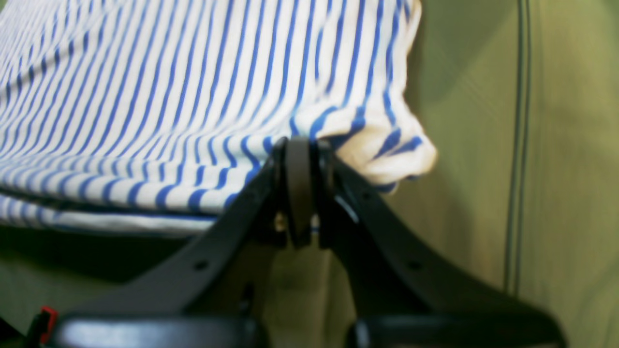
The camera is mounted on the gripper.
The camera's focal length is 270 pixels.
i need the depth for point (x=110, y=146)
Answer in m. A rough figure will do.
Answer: 0.25 m
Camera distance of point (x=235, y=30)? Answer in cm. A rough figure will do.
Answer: 27 cm
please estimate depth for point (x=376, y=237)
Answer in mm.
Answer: 67 mm
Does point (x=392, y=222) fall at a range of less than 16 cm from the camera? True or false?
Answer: True
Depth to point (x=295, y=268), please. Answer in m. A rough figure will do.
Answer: 0.20 m
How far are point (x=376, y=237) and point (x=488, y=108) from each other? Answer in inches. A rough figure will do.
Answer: 8 in
